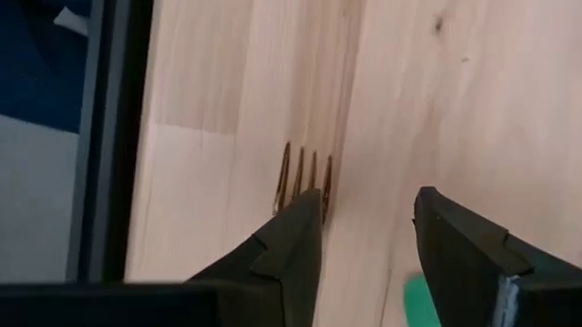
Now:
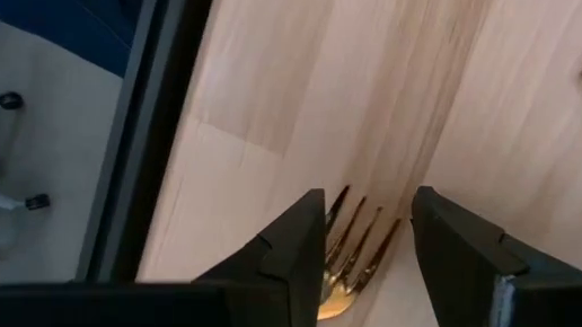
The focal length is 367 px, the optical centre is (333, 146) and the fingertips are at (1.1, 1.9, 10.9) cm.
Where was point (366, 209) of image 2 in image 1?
[306, 157]
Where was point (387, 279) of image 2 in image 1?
[334, 226]
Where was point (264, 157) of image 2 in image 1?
[219, 140]
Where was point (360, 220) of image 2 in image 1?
[304, 166]
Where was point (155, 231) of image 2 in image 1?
[134, 233]
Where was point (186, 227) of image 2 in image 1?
[163, 219]
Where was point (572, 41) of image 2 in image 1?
[425, 7]
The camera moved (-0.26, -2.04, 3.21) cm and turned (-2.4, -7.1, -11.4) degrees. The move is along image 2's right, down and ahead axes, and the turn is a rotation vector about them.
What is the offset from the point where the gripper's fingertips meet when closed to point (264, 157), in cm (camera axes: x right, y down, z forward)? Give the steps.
Match in image 1: (219, 140)
Lens distortion: small
Without the rotation = (219, 140) rotated by (2.4, 7.1, 11.4) degrees = (272, 108)
Parallax in y = 108 - 157 = -49 px
Pixels from centre = 108 - 146 = -38 px
Depth = (focal length × move down - pixels from centre × move ahead) / parallax = (367 × (-2.04) - (-38) × 3.21) / (-49) = (-748.68 - (-121.98)) / (-49) = -626.7 / (-49) = 12.8 cm
Right of the camera = (x - centre x) × depth / focal length = (264 - 333) × 12.8 / 367 = -2.4 cm
Down from the camera = (y - centre y) × depth / focal length = (157 - 146) × 12.8 / 367 = 0.4 cm
Offset = (right, down, depth) - fingertips = (-2.4, 0.4, 12.8) - (1.1, 1.9, 10.9) = (-3.5, -1.5, 1.9) cm
Between the fingers? no
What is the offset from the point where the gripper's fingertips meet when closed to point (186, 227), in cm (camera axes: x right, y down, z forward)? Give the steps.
Match in image 1: (163, 219)
Lens distortion: small
Without the rotation = (163, 219) rotated by (2.4, 7.1, 11.4) degrees = (207, 171)
Parallax in y = 171 - 227 = -56 px
Pixels from centre = 171 - 146 = 25 px
Depth = (focal length × move down - pixels from centre × move ahead) / parallax = (367 × (-2.04) - 25 × 3.21) / (-56) = (-748.68 - 80.25) / (-56) = -828.93 / (-56) = 14.8 cm
Right of the camera = (x - centre x) × depth / focal length = (186 - 333) × 14.8 / 367 = -5.9 cm
Down from the camera = (y - centre y) × depth / focal length = (227 - 146) × 14.8 / 367 = 3.3 cm
Offset = (right, down, depth) - fingertips = (-5.9, 3.3, 14.8) - (1.1, 1.9, 10.9) = (-7.0, 1.4, 3.9) cm
Between the fingers? no
